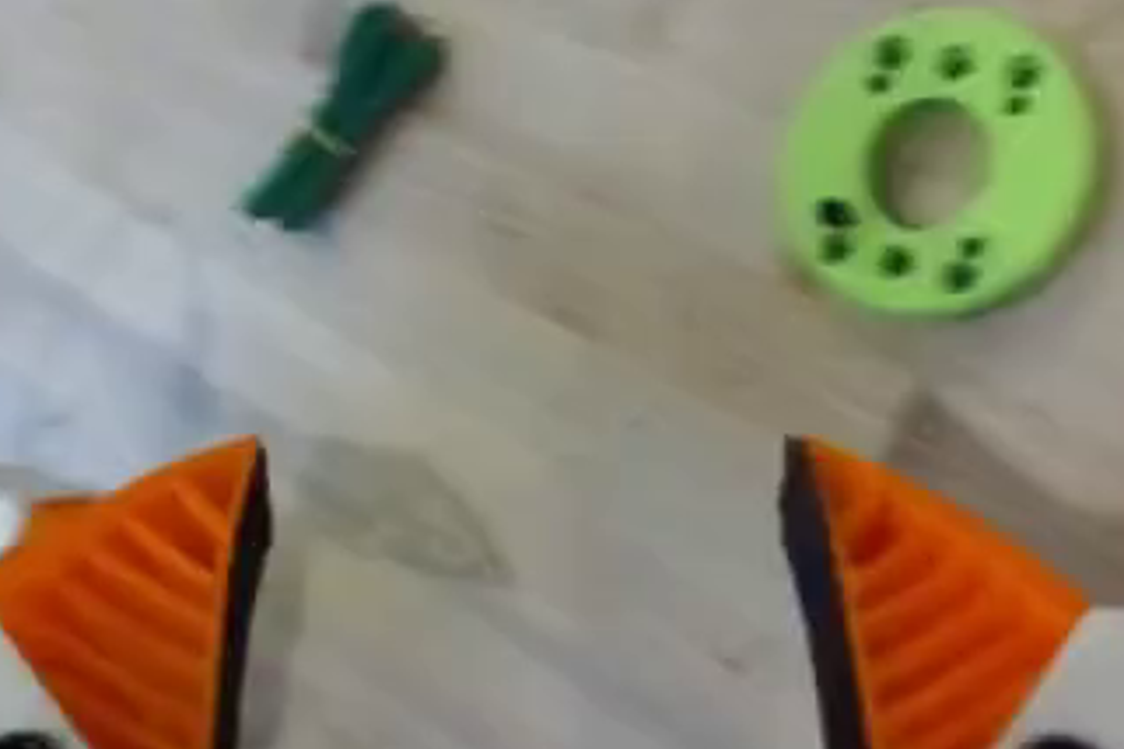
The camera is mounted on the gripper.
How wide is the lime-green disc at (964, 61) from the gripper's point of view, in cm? roughly 8.7cm
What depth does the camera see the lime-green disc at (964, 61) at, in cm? The camera is 36.9cm from the lime-green disc at (964, 61).
